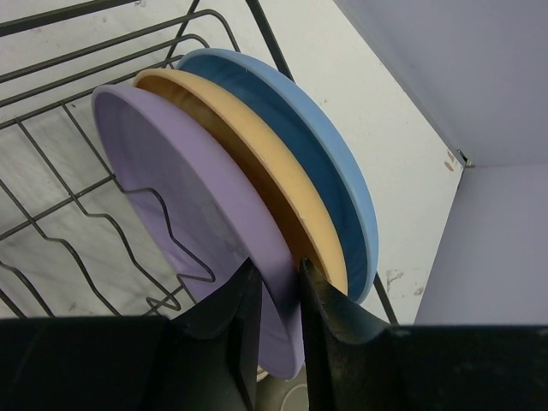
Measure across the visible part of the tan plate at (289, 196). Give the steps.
Actual span ≈ 12.0 cm
Edge pixels: (169, 69), (344, 264)
Span in pixels = √((344 − 169)² + (264 − 69)²) = 262 px
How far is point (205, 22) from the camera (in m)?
0.316
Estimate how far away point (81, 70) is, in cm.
25.9
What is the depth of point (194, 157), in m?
0.124
